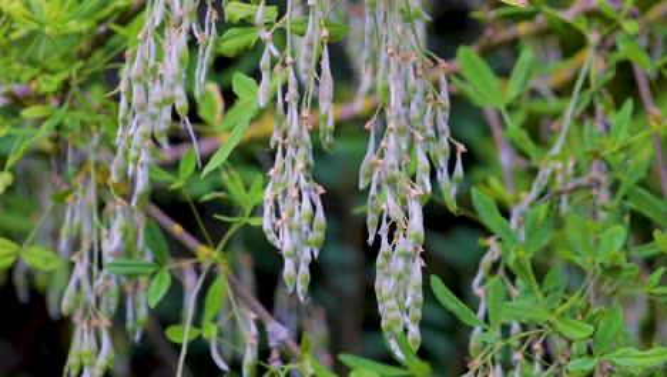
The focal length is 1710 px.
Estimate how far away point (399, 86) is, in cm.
64.1
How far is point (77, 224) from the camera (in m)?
0.77
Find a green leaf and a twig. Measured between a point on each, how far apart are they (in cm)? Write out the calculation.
Green leaf: pixel (479, 77), depth ≈ 83.2 cm
Twig: pixel (230, 276), depth ≈ 76.6 cm
Offset in the image plane ≈ 15.0 cm
Depth offset = 83.2 - 76.6 = 6.6 cm
Total distance = √(offset in the image plane² + depth offset²) = √(15.0² + 6.6²) = 16.4 cm
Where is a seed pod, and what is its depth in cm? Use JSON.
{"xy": [308, 46], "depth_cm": 63.9}
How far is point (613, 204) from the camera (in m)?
0.78
